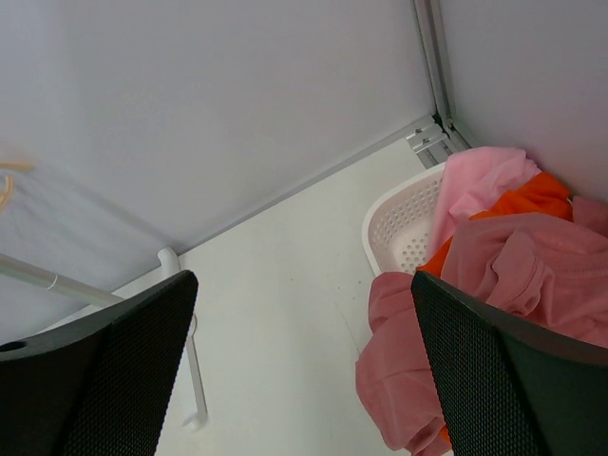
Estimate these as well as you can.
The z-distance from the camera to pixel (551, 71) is 36.1 centimeters.
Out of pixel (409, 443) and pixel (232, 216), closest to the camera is pixel (409, 443).
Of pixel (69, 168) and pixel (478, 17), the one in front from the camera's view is pixel (478, 17).
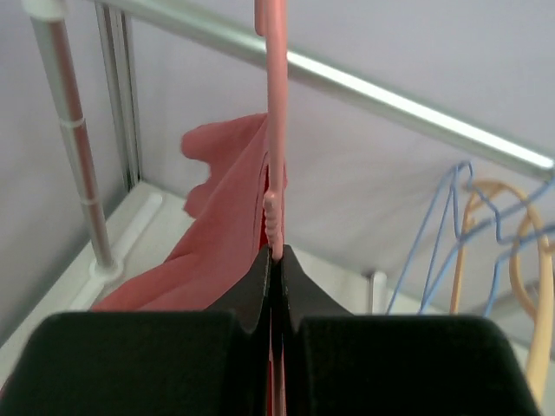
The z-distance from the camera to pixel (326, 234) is 69.9 centimeters.
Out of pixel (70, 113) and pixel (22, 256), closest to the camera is pixel (70, 113).
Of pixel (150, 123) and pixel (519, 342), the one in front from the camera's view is pixel (150, 123).
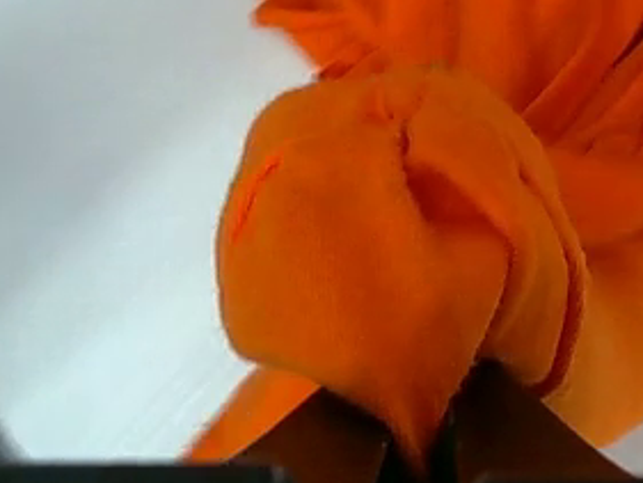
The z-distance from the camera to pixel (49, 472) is 3.8 centimeters.
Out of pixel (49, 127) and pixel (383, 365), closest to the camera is pixel (383, 365).
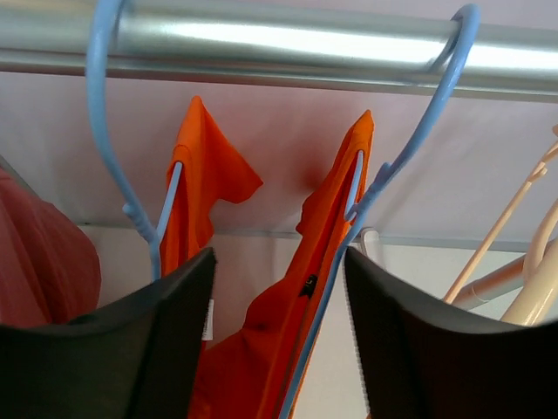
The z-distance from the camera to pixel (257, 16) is 8.2 centimeters.
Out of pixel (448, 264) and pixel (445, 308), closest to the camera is pixel (445, 308).
